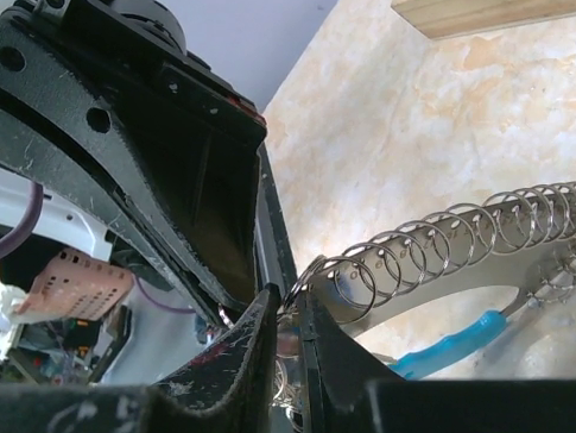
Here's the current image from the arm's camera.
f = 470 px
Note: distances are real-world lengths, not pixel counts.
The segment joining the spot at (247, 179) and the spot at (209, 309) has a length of 6.2 cm.
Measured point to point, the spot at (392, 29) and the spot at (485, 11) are 15.6 cm apart.
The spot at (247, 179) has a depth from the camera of 19.2 cm.
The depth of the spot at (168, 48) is 18.5 cm.
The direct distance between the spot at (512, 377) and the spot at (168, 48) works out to 22.3 cm.
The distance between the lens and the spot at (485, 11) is 32.6 cm.
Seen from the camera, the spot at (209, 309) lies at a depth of 15.1 cm.
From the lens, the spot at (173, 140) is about 18.1 cm away.
